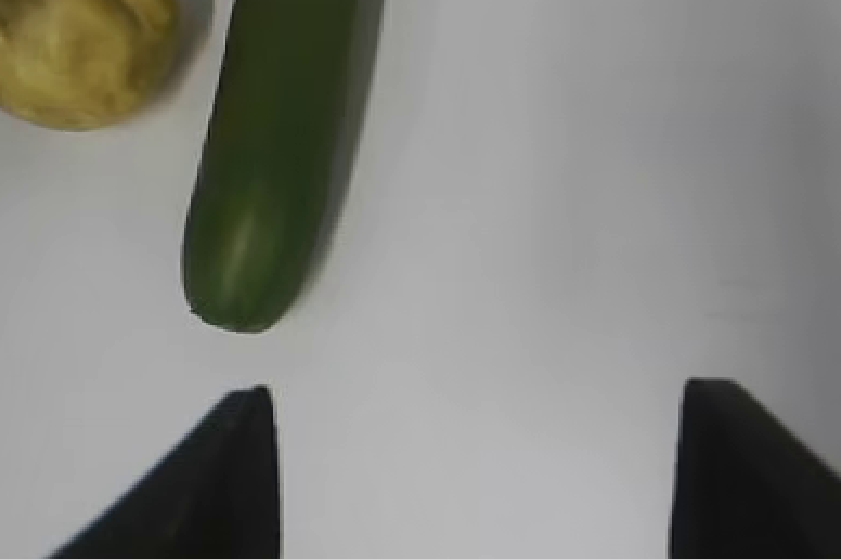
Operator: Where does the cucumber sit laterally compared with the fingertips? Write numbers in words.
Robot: Six centimetres left.
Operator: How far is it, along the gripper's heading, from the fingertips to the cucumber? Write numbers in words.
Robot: Twenty-two centimetres.
